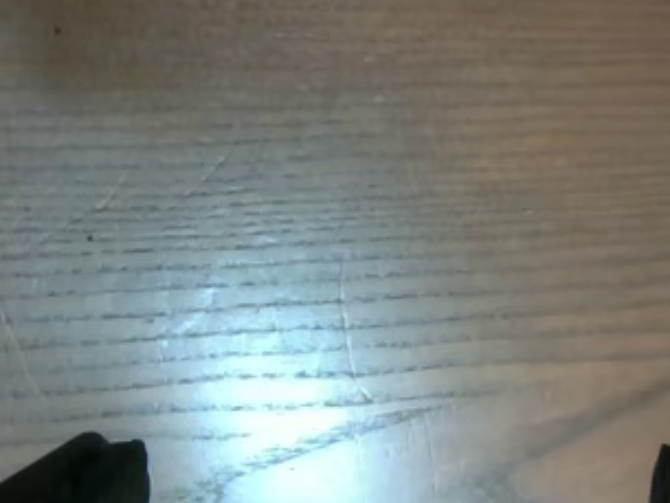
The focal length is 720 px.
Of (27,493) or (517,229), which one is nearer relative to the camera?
(27,493)

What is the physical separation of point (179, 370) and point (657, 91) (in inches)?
6.27

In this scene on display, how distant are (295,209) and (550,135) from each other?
2.98 inches

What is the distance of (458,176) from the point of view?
198 mm

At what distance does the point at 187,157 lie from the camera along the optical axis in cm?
18.1

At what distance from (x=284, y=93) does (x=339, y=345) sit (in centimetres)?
7.5

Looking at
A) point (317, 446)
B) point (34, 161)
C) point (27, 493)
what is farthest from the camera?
point (317, 446)

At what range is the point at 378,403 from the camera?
221 millimetres

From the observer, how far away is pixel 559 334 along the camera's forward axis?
22.6 cm

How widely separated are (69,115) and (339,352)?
97 millimetres

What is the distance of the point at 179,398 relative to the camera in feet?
0.677

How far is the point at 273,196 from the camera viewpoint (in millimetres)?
189

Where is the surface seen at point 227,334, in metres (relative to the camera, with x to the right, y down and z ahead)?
(-0.029, 0.023, 0.202)

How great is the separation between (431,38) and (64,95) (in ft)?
0.296

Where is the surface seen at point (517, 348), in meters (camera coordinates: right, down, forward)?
(0.058, 0.031, 0.225)

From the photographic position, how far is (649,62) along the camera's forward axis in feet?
0.646

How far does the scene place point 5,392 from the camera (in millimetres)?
195

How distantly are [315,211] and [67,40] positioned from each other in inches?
2.84

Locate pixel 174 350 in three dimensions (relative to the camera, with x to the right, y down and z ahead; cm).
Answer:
(-4.3, 2.7, 20.0)

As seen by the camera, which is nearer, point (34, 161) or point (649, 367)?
point (34, 161)

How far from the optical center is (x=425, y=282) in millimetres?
209

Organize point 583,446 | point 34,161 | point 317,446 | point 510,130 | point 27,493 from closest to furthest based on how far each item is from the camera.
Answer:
point 27,493 → point 34,161 → point 510,130 → point 317,446 → point 583,446

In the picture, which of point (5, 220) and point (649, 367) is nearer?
point (5, 220)
